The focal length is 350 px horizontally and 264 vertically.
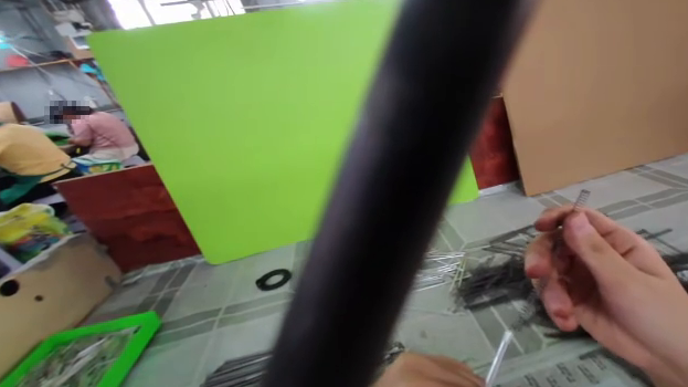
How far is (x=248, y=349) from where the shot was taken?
59.0cm

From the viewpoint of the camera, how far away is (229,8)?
10.523ft

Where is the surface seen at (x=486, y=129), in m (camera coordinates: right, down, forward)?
(0.328, -0.190, 0.725)

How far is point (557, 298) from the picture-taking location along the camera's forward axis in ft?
0.566

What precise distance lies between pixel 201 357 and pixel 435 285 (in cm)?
35.7

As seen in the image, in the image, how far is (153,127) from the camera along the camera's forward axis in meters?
0.726

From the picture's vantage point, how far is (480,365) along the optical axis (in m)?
0.436

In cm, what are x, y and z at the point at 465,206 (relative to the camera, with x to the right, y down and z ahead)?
(28.0, 4.1, 76.8)

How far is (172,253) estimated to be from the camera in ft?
2.966

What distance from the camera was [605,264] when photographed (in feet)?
0.542

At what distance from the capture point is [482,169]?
79.8 cm

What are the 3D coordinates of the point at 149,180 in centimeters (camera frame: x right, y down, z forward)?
(-36.7, -4.3, 77.8)

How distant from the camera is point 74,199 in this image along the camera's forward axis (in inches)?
32.12
